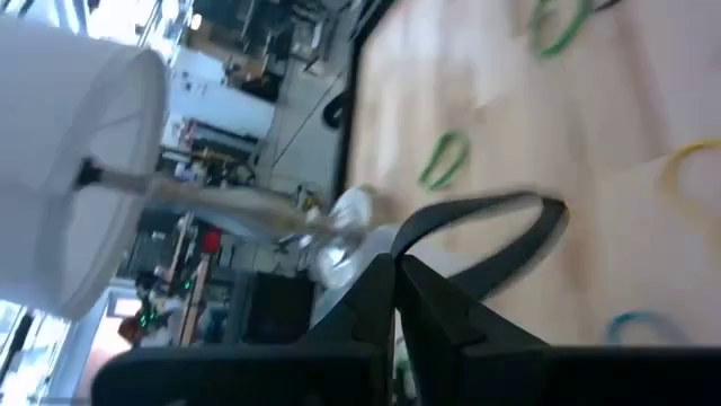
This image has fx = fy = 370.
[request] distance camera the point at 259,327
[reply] about 255.1cm
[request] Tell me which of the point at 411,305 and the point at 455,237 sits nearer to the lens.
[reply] the point at 411,305
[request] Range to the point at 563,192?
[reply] about 23.3cm
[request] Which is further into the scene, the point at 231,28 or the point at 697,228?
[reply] the point at 231,28
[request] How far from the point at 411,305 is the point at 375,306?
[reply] about 1.8cm
